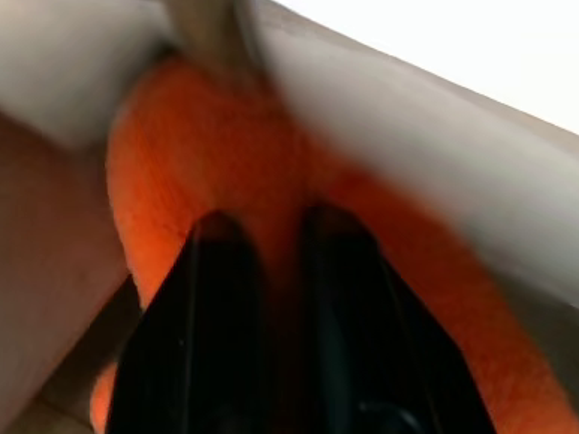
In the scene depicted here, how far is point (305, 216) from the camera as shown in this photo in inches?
3.69

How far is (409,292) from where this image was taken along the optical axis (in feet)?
0.264

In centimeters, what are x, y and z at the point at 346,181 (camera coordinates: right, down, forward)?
(0.9, -0.6, 9.7)

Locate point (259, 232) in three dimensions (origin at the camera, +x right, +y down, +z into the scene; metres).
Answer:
(-0.005, 0.002, 0.093)

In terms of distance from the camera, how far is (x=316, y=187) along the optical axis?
97 mm

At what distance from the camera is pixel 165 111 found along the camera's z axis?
81mm

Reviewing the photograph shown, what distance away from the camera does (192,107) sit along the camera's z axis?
81 mm

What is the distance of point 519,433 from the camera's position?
0.268ft

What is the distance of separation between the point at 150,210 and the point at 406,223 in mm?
41

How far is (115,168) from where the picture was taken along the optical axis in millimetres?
86

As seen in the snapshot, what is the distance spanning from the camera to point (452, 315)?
0.297 ft

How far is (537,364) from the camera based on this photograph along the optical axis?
0.092 meters

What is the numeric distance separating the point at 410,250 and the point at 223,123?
3.6 centimetres

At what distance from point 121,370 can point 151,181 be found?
0.035 meters

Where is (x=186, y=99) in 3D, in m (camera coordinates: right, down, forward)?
(-0.014, -0.016, 0.081)
